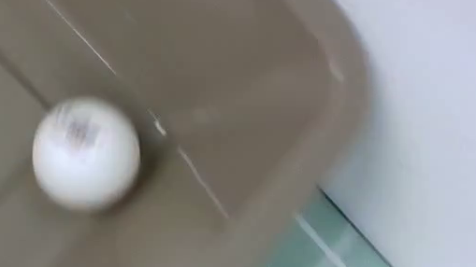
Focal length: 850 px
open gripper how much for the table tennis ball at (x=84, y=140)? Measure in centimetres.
4.1 cm

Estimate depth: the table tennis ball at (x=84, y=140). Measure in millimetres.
317 mm

